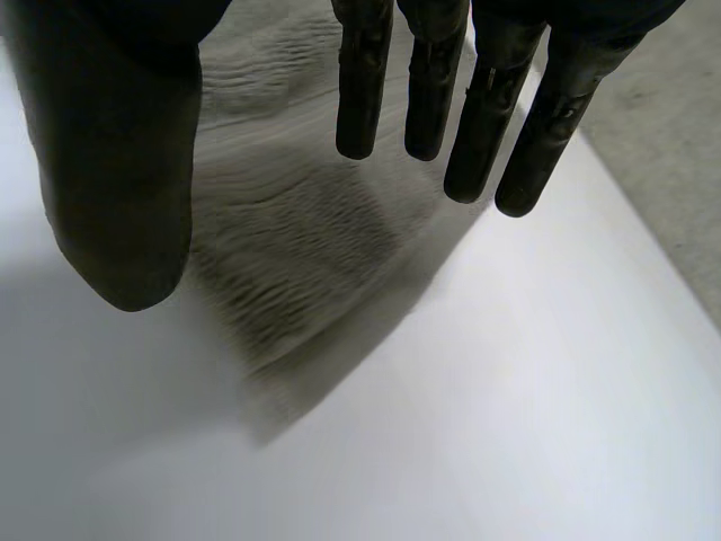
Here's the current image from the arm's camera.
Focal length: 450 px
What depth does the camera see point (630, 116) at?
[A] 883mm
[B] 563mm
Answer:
[B] 563mm
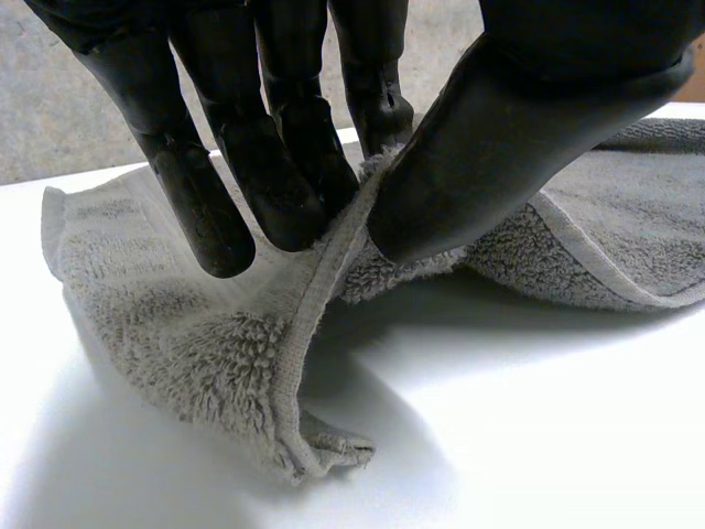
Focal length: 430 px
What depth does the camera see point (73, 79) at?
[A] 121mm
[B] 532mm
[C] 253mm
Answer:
[B] 532mm
